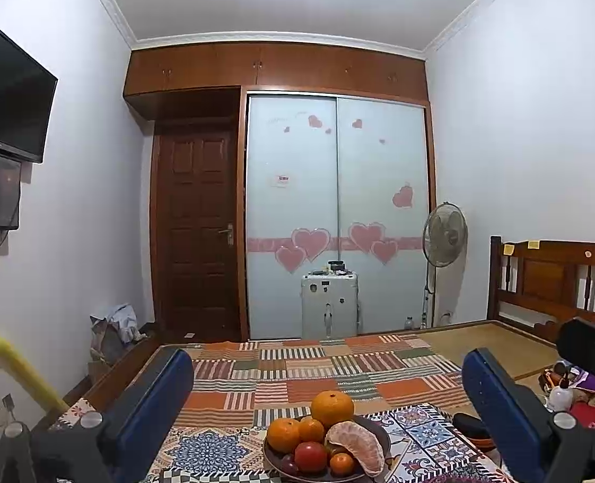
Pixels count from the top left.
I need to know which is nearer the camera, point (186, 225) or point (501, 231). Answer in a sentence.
The nearer to the camera, of point (186, 225) and point (501, 231), is point (501, 231).
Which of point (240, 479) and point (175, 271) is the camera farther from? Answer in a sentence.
When point (240, 479) and point (175, 271) are compared by camera distance, the farther is point (175, 271).
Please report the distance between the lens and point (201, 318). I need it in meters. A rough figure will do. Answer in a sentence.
The distance from the camera to point (201, 318) is 2.9 m.
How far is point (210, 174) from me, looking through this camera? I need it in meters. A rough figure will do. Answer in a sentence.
Measured from the camera, point (210, 174) is 2.9 m away.
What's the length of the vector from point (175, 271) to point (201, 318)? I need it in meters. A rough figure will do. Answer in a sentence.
As the crow flies, point (175, 271) to point (201, 318) is 0.5 m.
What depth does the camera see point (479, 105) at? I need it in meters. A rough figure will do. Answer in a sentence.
Relative to the camera, point (479, 105) sits at a depth of 1.8 m.
